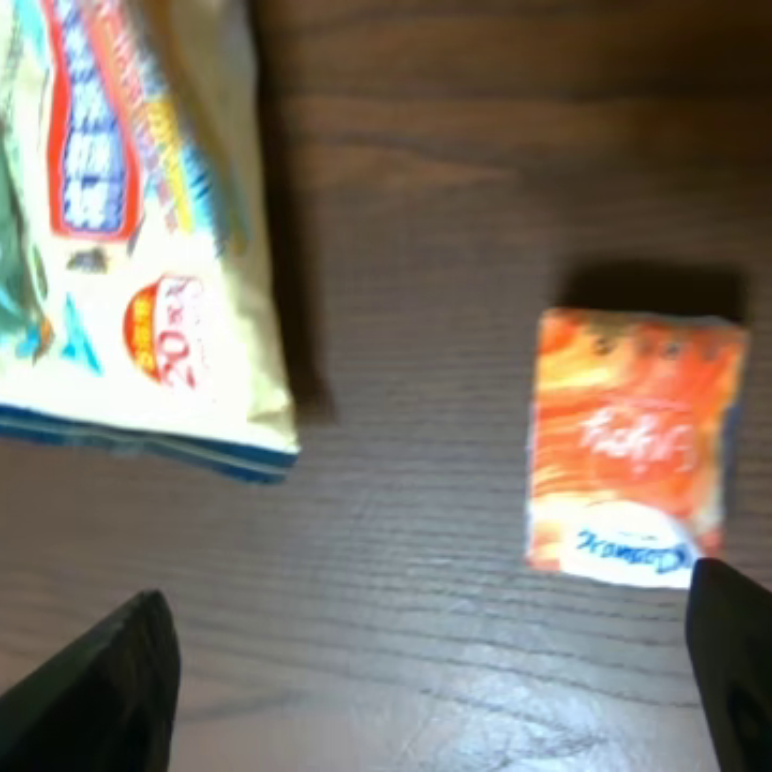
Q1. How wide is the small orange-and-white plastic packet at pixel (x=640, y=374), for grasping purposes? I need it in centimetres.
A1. About 5.0 centimetres, judging by the image.

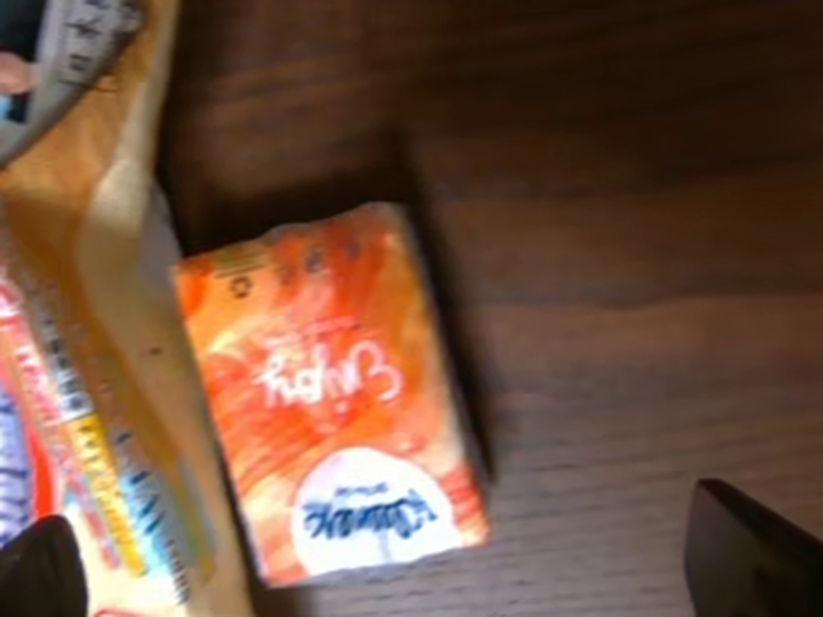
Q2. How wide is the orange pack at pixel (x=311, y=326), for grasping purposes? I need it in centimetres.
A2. About 5.1 centimetres, judging by the image.

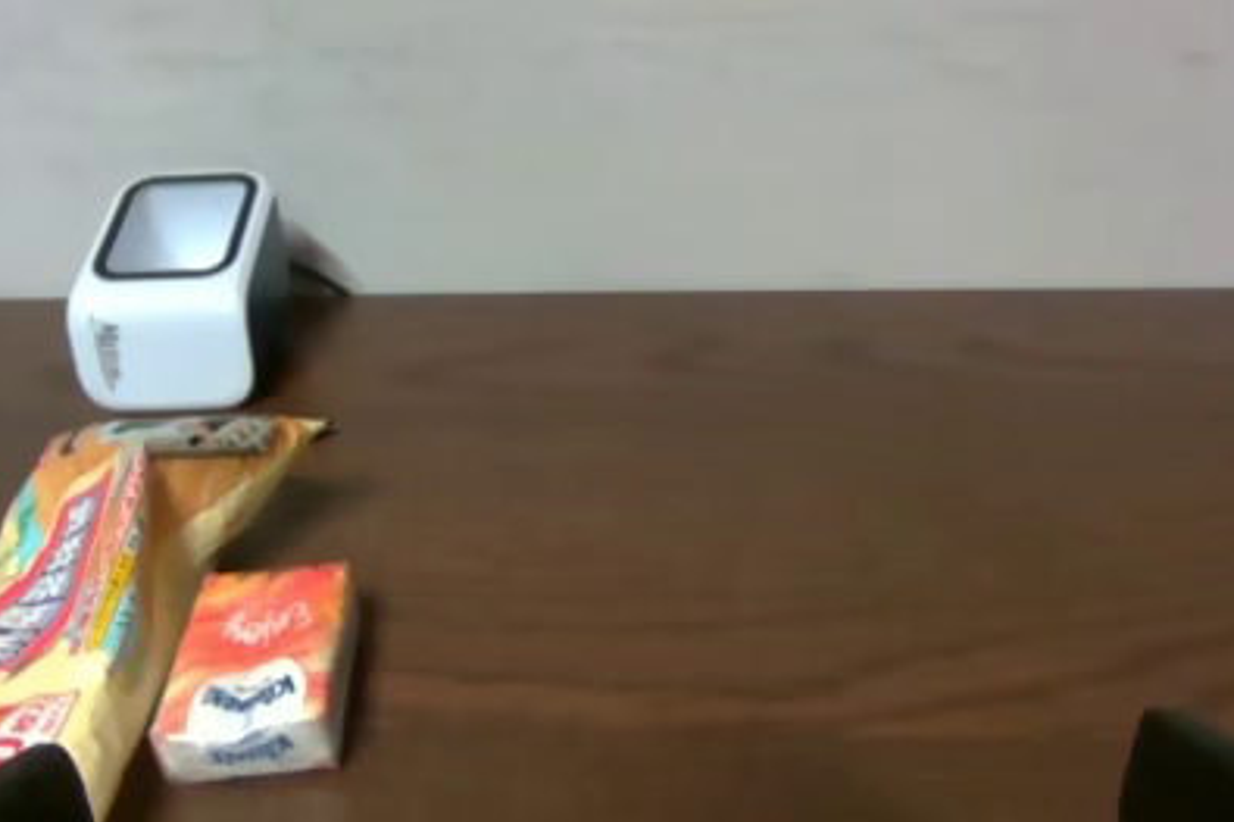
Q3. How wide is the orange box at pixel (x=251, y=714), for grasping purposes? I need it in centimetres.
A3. About 5.3 centimetres, judging by the image.

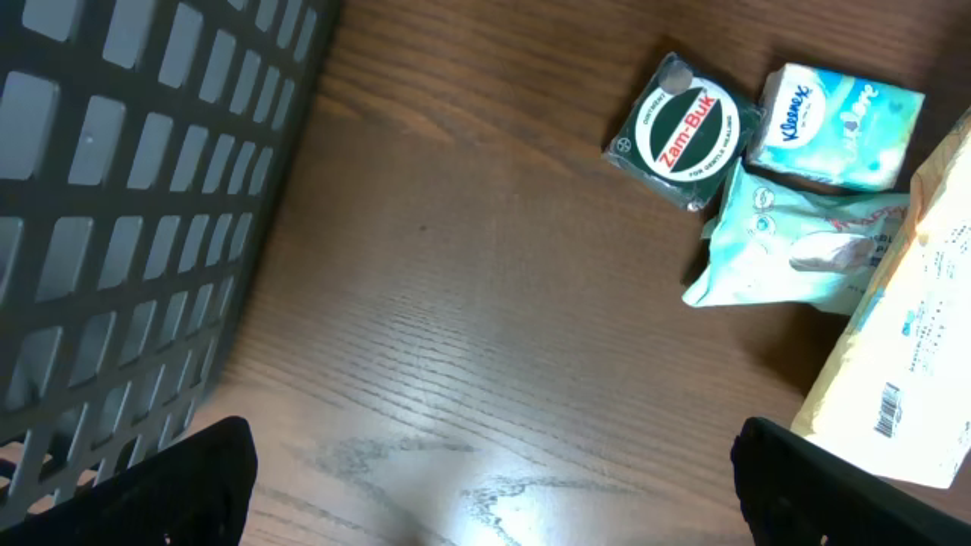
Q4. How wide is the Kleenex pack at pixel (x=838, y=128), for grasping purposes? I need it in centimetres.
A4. About 7.1 centimetres, judging by the image.

